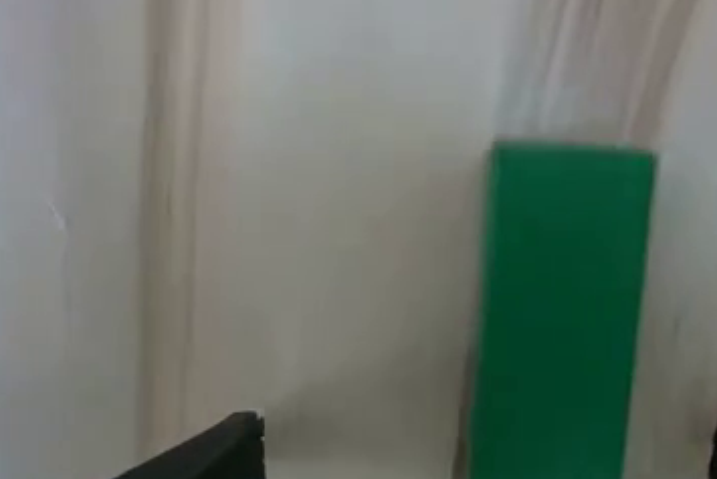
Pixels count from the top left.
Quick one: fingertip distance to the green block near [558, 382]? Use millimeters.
18
